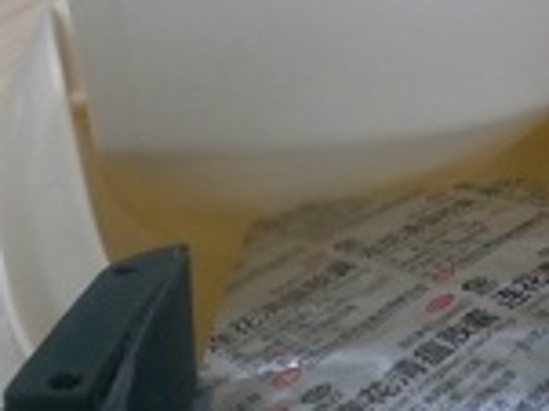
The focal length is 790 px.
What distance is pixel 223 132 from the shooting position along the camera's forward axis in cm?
11.4

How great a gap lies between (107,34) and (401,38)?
0.040 m

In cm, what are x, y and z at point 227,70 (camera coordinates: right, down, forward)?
(-0.6, -1.8, 11.0)

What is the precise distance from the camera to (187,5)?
108 millimetres

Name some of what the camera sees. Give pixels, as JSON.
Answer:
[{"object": "silver blister pack", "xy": [419, 361]}]

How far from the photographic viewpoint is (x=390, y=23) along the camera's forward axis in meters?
0.109

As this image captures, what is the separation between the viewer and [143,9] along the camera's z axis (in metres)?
0.109

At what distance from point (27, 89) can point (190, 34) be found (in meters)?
0.038

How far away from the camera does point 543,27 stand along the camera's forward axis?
116 millimetres

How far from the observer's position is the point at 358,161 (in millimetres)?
119

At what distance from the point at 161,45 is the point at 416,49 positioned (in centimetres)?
3.5

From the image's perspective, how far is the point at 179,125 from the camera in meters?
0.115

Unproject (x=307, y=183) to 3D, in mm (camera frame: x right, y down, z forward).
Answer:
(5, -3, 118)

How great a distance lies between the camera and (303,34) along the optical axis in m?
0.108
